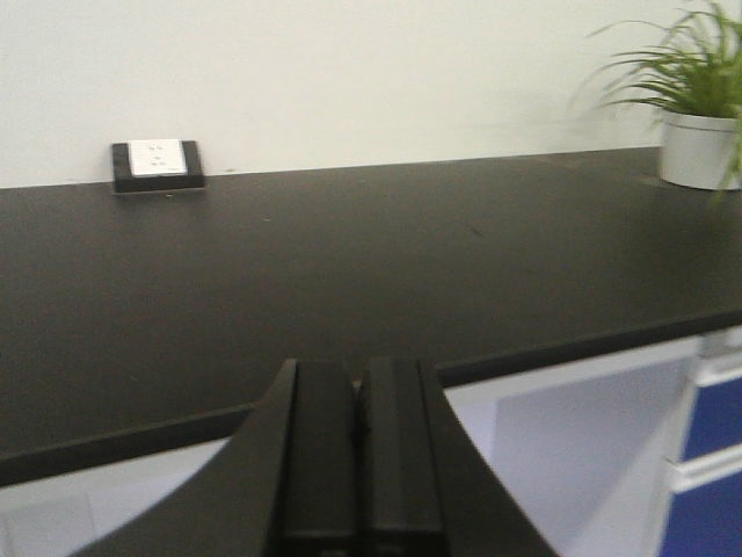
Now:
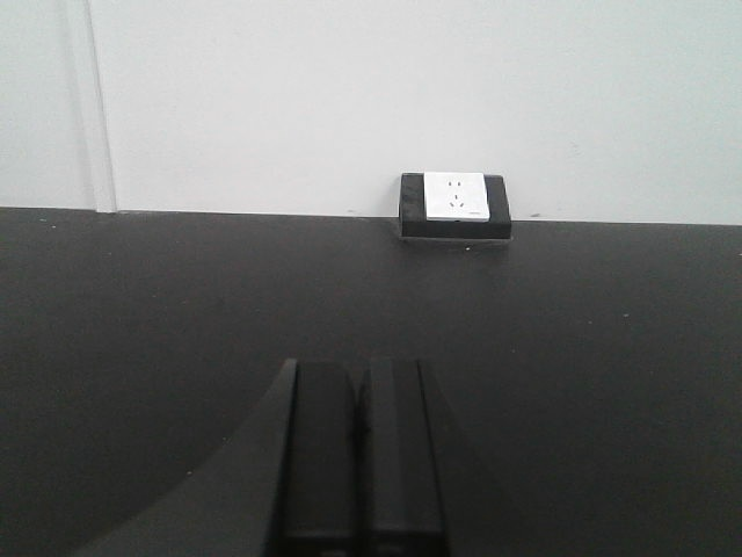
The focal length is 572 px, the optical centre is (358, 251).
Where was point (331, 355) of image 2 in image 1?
[41, 265]
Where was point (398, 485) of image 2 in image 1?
on the gripper
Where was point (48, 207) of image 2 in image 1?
out of view
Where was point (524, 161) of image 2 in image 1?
[211, 128]
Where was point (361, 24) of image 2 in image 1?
[49, 22]
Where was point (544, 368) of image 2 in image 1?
[200, 251]
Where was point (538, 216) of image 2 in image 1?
[231, 170]
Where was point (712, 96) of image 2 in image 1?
[334, 73]
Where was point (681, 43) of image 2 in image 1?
[305, 36]
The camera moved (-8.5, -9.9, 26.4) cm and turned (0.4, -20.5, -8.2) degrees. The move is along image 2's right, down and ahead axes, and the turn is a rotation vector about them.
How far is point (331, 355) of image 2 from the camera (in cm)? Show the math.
Match in image 1: (41, 265)
Lens distortion: small
Corrected for the turn = (41, 265) rotated by (-0.4, 20.5, 8.2) degrees = (273, 241)
Shift in y = 241 - 355 = -114 px
Pixels from centre = 241 - 251 = -10 px
Depth = (focal length · move down - pixels from centre · move ahead) / shift = (572 · (-9.9) - (-10) · 26.4) / (-114) = (-5662.8 - (-264)) / (-114) = -5398.8 / (-114) = 47.4 cm
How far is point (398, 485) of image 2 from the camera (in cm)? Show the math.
Match in image 1: it moves with the camera, so can't triangulate
Depth by eye ≈ 8.1 cm
